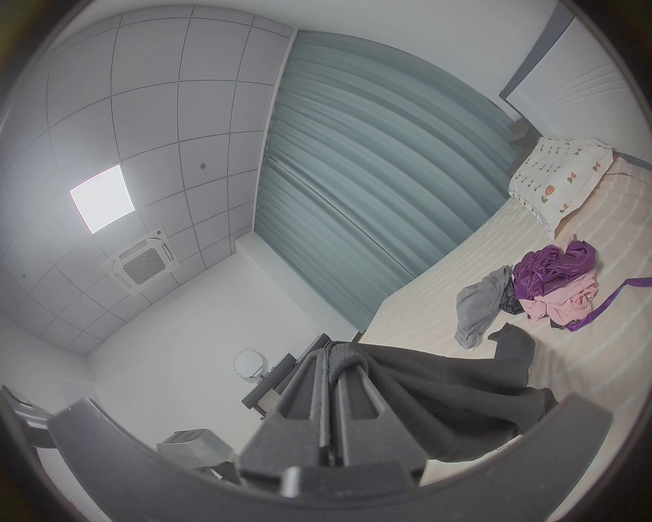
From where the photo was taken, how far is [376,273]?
215.2cm

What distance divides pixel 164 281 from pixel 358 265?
3087mm

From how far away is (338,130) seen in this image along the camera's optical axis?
1502 mm

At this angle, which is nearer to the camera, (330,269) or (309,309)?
(330,269)

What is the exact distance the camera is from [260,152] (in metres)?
2.180

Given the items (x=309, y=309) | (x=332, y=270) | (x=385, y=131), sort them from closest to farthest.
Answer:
(x=385, y=131) → (x=332, y=270) → (x=309, y=309)

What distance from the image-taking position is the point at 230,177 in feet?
6.882

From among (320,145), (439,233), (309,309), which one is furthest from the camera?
(309,309)

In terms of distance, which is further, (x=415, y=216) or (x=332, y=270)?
(x=332, y=270)

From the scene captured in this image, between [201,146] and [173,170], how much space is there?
15.35 inches

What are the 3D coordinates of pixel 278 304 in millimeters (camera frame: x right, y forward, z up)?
(-880, 3179, -798)

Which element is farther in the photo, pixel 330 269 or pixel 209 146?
pixel 330 269

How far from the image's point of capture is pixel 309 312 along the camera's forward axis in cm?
293.3

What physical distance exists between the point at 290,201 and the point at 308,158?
70.4 centimetres

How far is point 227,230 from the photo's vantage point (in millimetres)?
2806

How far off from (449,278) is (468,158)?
0.973 meters

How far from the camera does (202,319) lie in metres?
2.540

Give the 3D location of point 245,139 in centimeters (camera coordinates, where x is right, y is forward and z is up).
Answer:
(-101.0, 183.9, 153.8)

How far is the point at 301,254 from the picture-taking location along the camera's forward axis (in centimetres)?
287.3

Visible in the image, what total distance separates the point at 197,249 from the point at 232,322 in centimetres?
136.0

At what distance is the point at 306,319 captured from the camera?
2.951 meters

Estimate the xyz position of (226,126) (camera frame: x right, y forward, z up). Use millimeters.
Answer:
(-1104, 1506, 1501)

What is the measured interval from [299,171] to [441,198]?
64.24 inches
